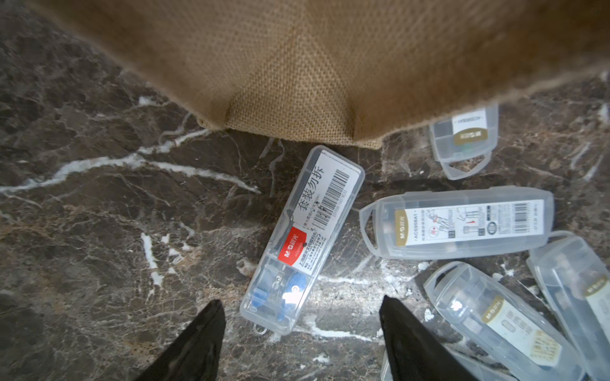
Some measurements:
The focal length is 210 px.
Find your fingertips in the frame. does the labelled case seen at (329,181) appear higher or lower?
higher

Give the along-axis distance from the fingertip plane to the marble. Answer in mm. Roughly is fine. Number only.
73

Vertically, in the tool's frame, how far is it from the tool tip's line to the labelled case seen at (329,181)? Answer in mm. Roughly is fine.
28 up

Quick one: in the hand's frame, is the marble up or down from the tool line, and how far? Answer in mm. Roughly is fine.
10 up

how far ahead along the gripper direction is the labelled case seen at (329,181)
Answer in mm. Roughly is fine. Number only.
68

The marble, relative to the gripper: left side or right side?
left

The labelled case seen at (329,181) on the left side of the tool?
no

